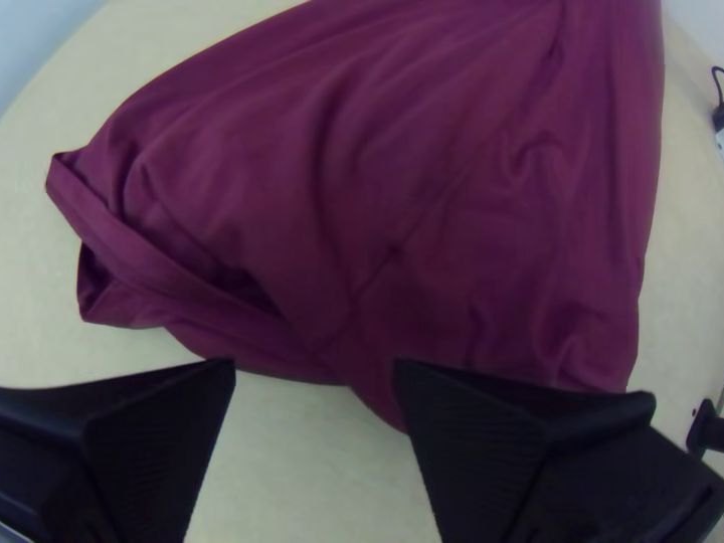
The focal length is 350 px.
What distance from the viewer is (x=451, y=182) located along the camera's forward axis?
0.17 meters

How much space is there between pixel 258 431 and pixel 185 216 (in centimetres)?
11.8

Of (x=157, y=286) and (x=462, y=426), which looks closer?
(x=462, y=426)

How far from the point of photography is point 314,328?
15.7 cm

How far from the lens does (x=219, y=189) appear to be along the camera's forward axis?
157 mm

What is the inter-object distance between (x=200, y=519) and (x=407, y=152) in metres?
0.24

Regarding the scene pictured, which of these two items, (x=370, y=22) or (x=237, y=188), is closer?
(x=237, y=188)

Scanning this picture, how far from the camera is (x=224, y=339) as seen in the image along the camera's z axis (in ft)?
0.51

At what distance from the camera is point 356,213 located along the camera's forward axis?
0.548 feet

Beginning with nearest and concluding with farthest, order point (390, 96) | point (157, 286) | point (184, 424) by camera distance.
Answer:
point (184, 424)
point (157, 286)
point (390, 96)

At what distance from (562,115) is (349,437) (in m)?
0.23

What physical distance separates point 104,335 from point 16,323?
0.10 metres

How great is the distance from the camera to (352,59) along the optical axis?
0.18 metres

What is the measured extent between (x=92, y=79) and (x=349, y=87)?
242 millimetres

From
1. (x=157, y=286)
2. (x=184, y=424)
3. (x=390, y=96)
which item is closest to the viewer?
(x=184, y=424)

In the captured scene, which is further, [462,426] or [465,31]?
[465,31]

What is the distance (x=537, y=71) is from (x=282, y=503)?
1.004 feet

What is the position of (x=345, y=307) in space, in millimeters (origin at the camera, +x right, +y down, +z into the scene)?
(-8, 16, 160)

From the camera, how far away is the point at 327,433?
16.4 cm

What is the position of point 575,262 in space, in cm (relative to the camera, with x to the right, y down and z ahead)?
(11.8, -0.5, 16.4)

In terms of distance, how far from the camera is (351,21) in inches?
7.38

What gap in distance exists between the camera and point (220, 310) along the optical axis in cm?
15.4

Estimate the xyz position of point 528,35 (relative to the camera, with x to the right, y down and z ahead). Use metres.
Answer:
(0.129, -0.170, 0.189)
